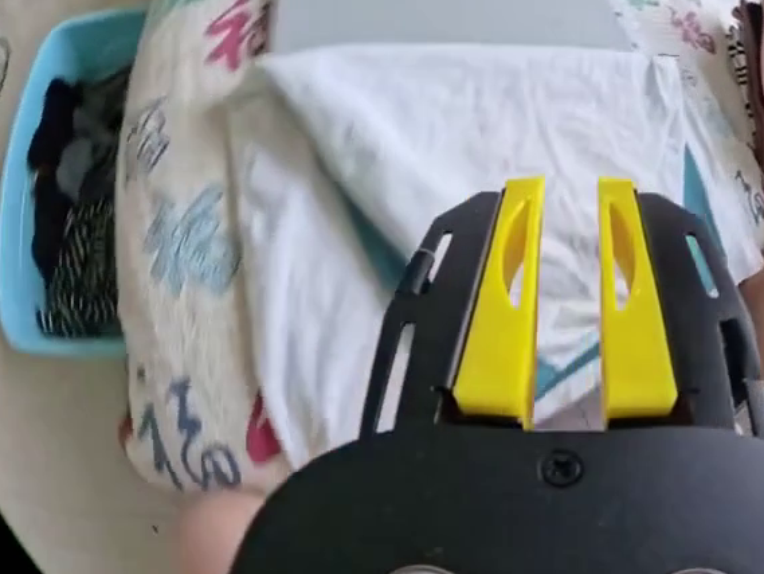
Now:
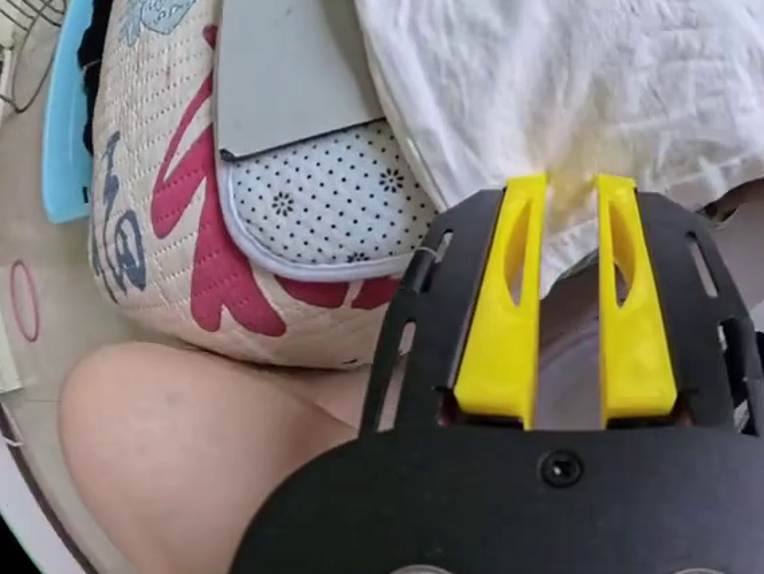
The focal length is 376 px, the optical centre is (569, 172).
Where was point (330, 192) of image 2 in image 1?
hidden
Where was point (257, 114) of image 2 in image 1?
[328, 391]
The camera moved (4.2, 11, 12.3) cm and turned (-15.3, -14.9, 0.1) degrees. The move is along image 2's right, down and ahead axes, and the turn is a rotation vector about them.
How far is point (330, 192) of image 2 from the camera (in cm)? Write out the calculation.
Match in image 1: hidden, so can't triangulate
Depth ≈ 14.3 cm
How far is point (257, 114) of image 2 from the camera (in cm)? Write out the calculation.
Match in image 1: (328, 391)
Lens distortion: too large to triangulate
Depth ≈ 13.5 cm
